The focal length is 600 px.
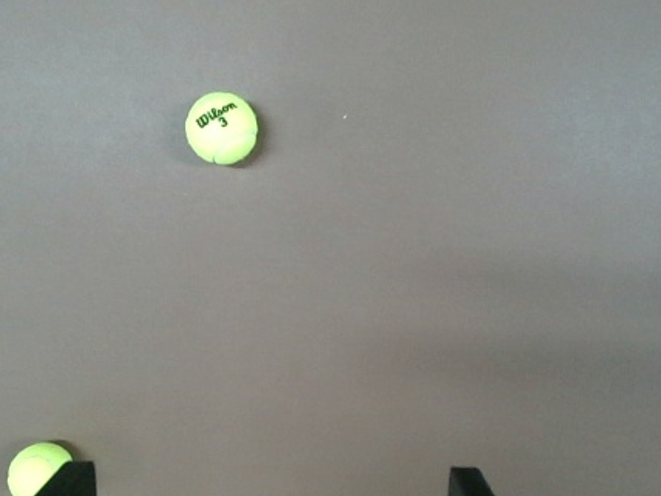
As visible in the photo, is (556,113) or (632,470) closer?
(556,113)

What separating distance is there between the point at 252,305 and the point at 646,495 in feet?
1.621

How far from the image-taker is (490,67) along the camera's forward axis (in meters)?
0.617

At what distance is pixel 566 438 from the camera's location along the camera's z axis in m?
0.664

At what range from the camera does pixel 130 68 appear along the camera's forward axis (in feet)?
2.005

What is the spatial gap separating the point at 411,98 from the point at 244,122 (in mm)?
174

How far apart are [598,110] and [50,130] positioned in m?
0.566

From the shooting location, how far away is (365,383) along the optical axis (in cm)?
65.4

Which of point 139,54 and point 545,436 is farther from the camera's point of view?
point 545,436

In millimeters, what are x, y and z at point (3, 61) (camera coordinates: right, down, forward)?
(-335, -192, 608)

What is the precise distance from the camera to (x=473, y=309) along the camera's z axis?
0.646 meters

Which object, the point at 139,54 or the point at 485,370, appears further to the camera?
the point at 485,370

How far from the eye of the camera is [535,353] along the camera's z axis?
2.141 ft

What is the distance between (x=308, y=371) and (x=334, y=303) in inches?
3.19

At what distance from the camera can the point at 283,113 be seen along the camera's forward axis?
2.031 feet

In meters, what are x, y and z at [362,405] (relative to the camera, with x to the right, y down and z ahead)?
(0.035, 0.174, 0.656)

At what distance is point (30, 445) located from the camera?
656mm

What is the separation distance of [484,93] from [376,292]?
0.233m

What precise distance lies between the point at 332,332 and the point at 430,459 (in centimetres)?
18.3

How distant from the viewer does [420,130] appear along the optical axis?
624 mm

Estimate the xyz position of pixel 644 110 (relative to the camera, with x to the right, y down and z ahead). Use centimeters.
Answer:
(32.1, -14.0, 62.5)
